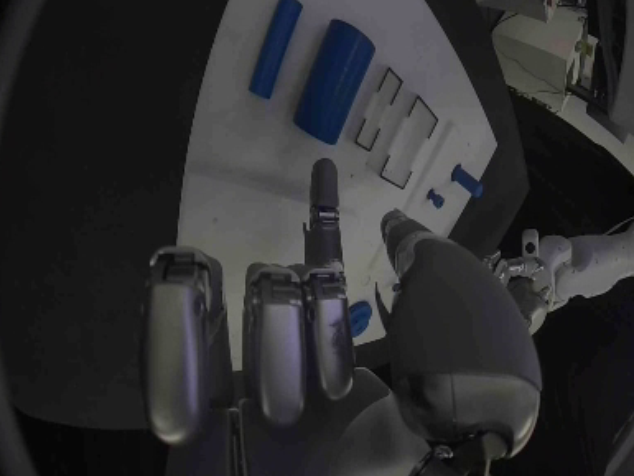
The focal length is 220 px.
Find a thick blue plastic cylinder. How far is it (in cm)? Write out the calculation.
Pixel: (344, 55)
Edges: (311, 135), (355, 28)
Apparent size = √((355 − 311)² + (135 − 28)²) = 116 px
Actual size ≈ 6.0 cm
Depth = focal length × actual size ÷ apparent size = 220 × 6.0 ÷ 116 = 11.4 cm
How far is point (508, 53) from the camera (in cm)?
108.9
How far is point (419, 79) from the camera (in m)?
0.181
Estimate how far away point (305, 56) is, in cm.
12.7
